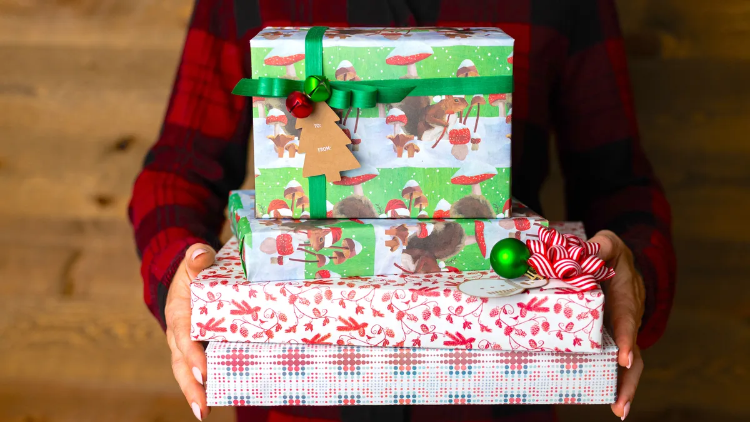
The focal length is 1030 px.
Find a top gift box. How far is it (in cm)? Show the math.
Position in the image: (392, 134)
Edge pixels: (255, 129), (509, 120)
Apparent span = sqrt((509 - 255)**2 + (129 - 120)**2) = 254 px
Physical span ~ 22.2 cm
Depth = focal length * physical span / apparent span = 1030 * 22.2 / 254 = 90.0 cm
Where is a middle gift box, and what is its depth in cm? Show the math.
Position in the image: (369, 242)
Edge pixels: (240, 247), (547, 224)
Apparent span = sqrt((547 - 240)**2 + (247 - 224)**2) = 308 px
Physical span ~ 26.7 cm
Depth = focal length * physical span / apparent span = 1030 * 26.7 / 308 = 89.3 cm
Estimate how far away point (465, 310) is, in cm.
86.2
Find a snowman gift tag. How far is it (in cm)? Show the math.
Position in the image: (499, 286)
Edge pixels: (458, 289), (548, 281)
Apparent span = sqrt((548 - 458)**2 + (289 - 281)**2) = 90 px
Physical span ~ 7.6 cm
Depth = focal length * physical span / apparent span = 1030 * 7.6 / 90 = 87.0 cm
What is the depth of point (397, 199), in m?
0.907
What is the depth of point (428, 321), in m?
0.868
